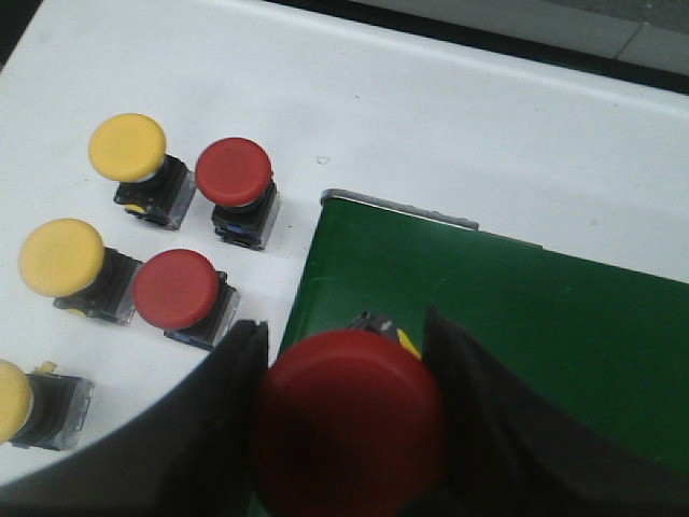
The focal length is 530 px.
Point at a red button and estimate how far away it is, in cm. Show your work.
Position in the image: (176, 284)
Opposite edges: (134, 289), (218, 289)
Size in the image = 218 - 134 = 84 px
Physical size ~ 3.8 cm
Distance = focal length * physical size / size in the image = 530 * 3.8 / 84 = 24.0 cm
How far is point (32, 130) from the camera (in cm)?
35.1
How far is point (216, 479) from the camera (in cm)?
8.3
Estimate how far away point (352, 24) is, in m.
0.392
